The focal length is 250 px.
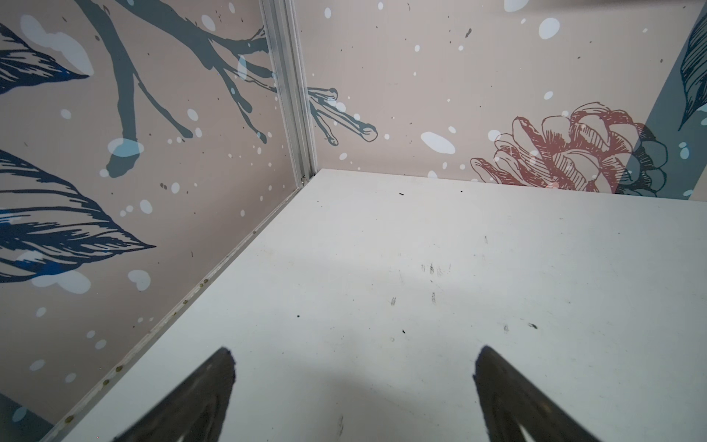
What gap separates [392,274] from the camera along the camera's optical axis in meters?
0.274

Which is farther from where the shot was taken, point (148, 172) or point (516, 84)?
point (516, 84)

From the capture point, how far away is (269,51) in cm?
42.4

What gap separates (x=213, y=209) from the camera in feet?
1.180

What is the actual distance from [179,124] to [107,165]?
0.089 metres

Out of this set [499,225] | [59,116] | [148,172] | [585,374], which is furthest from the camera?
[499,225]

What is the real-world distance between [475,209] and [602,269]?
0.145 metres

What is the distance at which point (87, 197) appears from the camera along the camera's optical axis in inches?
9.01

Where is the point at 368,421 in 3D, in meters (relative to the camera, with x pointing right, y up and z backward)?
(0.011, -0.133, -0.171)

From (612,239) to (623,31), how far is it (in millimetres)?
253

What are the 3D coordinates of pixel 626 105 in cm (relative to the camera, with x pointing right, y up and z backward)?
(38.9, 14.5, -35.1)

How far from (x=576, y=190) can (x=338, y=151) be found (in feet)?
1.400

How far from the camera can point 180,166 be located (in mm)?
308

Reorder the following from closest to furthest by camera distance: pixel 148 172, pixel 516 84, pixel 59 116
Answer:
pixel 59 116
pixel 148 172
pixel 516 84

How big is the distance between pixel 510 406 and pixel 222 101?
416 millimetres

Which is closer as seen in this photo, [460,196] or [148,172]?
[148,172]

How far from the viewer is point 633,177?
0.385 metres

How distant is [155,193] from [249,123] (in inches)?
7.01

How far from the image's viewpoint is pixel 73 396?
0.766 ft

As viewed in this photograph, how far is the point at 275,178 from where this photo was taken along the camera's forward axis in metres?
0.485

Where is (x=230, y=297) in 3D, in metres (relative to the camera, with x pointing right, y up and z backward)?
(-0.129, -0.081, -0.265)

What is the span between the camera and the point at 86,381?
9.52 inches
